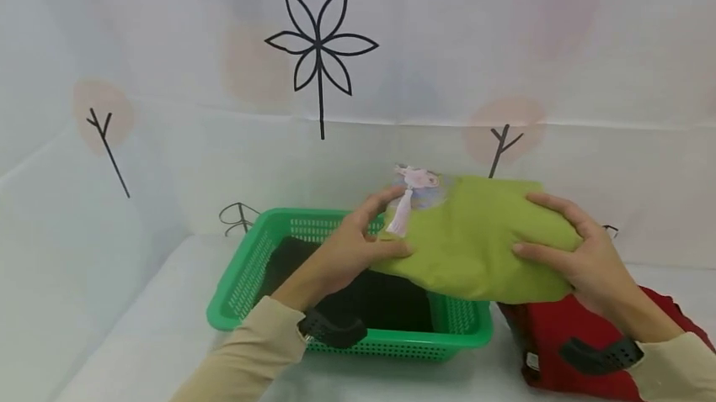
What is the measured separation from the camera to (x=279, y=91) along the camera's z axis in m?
0.548

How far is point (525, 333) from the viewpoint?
532mm

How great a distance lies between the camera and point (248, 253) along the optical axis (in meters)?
0.585

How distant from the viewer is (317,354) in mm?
548

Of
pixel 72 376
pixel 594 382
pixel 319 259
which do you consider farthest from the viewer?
pixel 72 376

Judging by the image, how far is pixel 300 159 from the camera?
0.619m

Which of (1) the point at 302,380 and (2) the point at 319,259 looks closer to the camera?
(2) the point at 319,259

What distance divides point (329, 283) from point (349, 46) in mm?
322

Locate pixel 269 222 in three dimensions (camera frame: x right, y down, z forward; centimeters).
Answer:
(-14.3, 3.9, 64.0)

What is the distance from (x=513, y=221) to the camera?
1.399 feet

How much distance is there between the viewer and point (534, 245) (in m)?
0.398

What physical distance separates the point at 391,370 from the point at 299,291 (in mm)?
234

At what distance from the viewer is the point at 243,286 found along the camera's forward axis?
0.567m

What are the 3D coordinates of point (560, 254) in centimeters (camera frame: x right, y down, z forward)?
(19.7, 5.8, 37.9)

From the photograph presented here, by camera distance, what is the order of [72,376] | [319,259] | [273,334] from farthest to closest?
[72,376], [319,259], [273,334]

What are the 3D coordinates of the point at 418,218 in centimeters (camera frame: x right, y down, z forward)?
(6.9, 2.2, 45.2)

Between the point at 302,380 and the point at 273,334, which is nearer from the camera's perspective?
the point at 273,334

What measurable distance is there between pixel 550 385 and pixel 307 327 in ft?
1.050

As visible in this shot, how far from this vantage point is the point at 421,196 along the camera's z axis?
0.472m

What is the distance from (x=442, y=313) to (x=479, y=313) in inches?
4.95

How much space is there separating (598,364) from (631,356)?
2.7 cm

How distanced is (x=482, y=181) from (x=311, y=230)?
1.088ft

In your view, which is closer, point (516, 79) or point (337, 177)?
point (516, 79)
